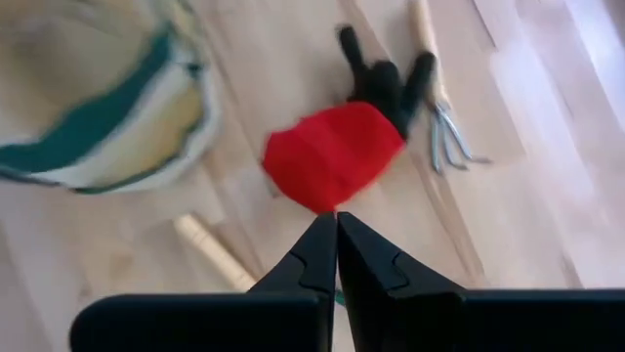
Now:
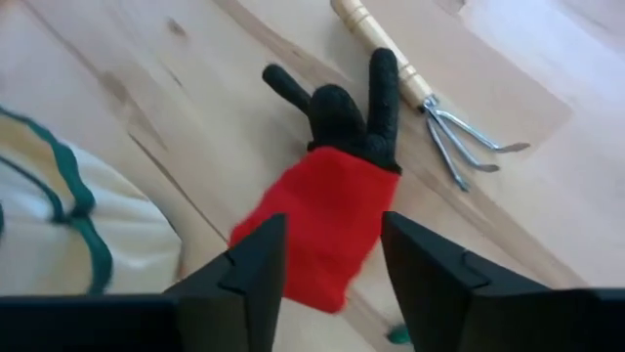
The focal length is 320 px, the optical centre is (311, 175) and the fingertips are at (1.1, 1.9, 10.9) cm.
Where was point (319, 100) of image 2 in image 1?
[377, 69]
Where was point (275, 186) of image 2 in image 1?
[315, 117]
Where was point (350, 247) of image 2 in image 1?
[356, 177]
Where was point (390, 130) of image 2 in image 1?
[413, 111]
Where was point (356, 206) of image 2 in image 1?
[372, 151]
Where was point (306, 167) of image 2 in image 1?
[346, 111]
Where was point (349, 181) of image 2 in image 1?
[375, 133]
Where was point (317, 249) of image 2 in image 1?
[335, 170]
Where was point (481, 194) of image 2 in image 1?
[446, 183]
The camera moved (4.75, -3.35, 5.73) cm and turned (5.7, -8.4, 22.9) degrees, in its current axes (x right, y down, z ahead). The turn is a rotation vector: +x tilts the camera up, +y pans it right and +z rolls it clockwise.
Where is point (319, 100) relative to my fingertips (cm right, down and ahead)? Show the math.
Match in image 1: (377, 69)
Lens distortion: small
Corrected for the turn = (377, 69) rotated by (-5.7, 8.4, -22.9) degrees = (382, 74)
Disparity in x = 382 - 319 = 63 px
Pixels from centre = 382 - 311 = 71 px
Depth = (focal length * move right - pixels from centre * move ahead) / disparity = (320 * 4.75 - 71 * 5.73) / 63 = (1520 - 406.83) / 63 = 1113.17 / 63 = 17.7 cm
Right of the camera = (x - centre x) * depth / focal length = (319 - 311) * 17.7 / 320 = 0.4 cm
Down from the camera = (y - centre y) * depth / focal length = (100 - 175) * 17.7 / 320 = -4.1 cm
From the fingertips = (right, down, depth) - fingertips = (0.4, -4.1, 17.7) - (1.1, 1.9, 10.9) = (-0.7, -6.0, 6.8) cm
Between the fingers? no
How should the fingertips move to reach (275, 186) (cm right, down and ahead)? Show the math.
Match in image 1: (315, 117)
Lens distortion: small
Corrected for the turn = (315, 117) rotated by (-5.7, 8.4, -22.9) degrees = (344, 142)
Disparity in x = 344 - 275 = 69 px
Pixels from centre = 344 - 311 = 33 px
Depth = (focal length * move right - pixels from centre * move ahead) / disparity = (320 * 4.75 - 33 * 5.73) / 69 = (1520 - 189.09) / 69 = 1330.91 / 69 = 19.3 cm
Right of the camera = (x - centre x) * depth / focal length = (275 - 311) * 19.3 / 320 = -2.2 cm
Down from the camera = (y - centre y) * depth / focal length = (186 - 175) * 19.3 / 320 = 0.7 cm
From the fingertips = (right, down, depth) - fingertips = (-2.2, 0.7, 19.3) - (1.1, 1.9, 10.9) = (-3.3, -1.2, 8.4) cm
Between the fingers? no
